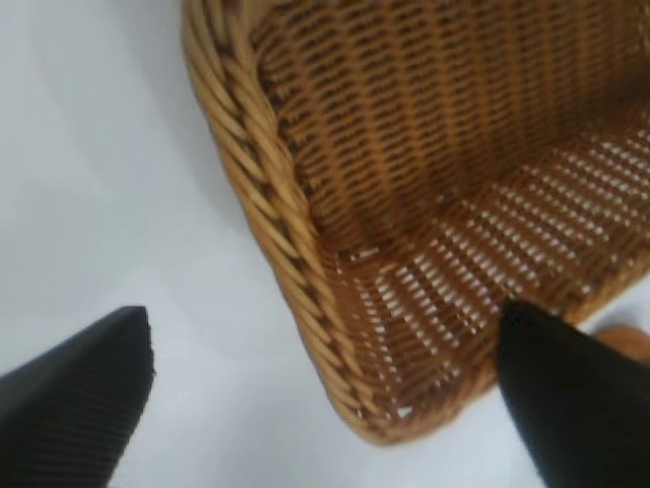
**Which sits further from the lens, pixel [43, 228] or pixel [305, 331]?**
Pixel [43, 228], by depth.

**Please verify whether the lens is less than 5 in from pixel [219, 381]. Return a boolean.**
False

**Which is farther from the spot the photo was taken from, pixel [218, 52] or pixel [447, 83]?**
Pixel [447, 83] is deeper.

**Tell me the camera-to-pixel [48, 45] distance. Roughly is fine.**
It's roughly 8 in from the lens.

